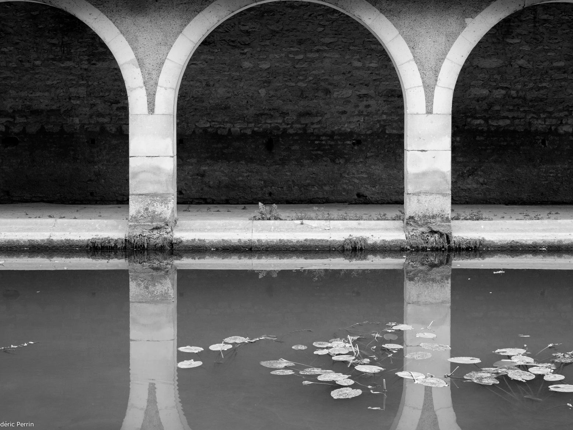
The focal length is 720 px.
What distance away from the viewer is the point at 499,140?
33.1ft

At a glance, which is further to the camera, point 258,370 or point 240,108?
point 240,108

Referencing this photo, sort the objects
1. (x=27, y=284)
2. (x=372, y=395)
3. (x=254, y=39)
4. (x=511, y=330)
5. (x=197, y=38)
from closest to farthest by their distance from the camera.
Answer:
(x=372, y=395)
(x=511, y=330)
(x=27, y=284)
(x=197, y=38)
(x=254, y=39)

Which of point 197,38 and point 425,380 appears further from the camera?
point 197,38

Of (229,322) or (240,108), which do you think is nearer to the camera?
(229,322)

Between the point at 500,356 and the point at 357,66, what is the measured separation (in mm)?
6922

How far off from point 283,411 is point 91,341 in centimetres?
142

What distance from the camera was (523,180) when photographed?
33.2 feet

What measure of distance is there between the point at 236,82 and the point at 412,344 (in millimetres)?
6838

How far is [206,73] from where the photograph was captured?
9.93 metres

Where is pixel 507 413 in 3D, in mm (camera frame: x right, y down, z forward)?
(859, 769, 2788)

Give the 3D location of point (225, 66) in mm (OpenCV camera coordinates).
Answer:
(-836, -2024, 9891)

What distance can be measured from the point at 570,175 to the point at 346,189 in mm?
3157

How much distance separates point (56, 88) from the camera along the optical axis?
396 inches

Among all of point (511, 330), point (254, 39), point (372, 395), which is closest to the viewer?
point (372, 395)

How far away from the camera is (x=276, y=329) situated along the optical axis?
4.11 m

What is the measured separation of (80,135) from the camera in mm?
10180

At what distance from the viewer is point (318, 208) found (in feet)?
31.1

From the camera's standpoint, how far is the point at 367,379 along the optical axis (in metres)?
3.20

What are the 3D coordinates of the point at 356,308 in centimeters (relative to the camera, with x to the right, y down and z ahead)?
(45, 60, 464)

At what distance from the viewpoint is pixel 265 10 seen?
9471 mm

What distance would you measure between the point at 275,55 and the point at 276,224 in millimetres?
3596

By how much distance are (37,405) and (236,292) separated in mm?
2322
